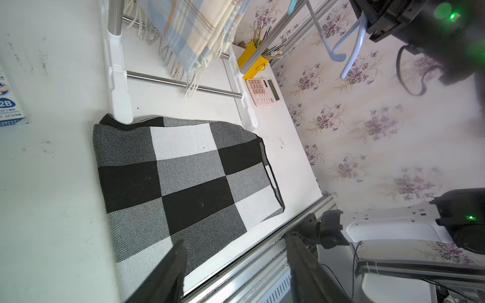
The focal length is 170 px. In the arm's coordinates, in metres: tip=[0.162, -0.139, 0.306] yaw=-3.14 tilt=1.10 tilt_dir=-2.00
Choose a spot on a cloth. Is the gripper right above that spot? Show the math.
Cloth: at (187, 185)
Going straight down, the gripper lands at: (131, 243)
Gap right in the picture ≈ 0.084 m
Gap up in the picture ≈ 0.111 m
Picture right, in the arm's axes = (cos(yaw), sin(yaw)) = (cos(-3.14), sin(-3.14)) = (-1.000, -0.002)
Picture up, in the arm's axes = (-sin(yaw), cos(yaw)) = (0.002, -1.000)
Move = gap right × picture right + gap up × picture up = 0.084 × (-1.000, -0.002) + 0.111 × (0.002, -1.000) = (-0.084, -0.111) m
New position = tip + move = (0.162, -0.139) + (-0.084, -0.111) = (0.078, -0.250) m
Distance to move = √((-0.084)² + (-0.111)²) = 0.139 m
Lined up (within 0.02 m)? 0.139 ≥ 0.02, so no
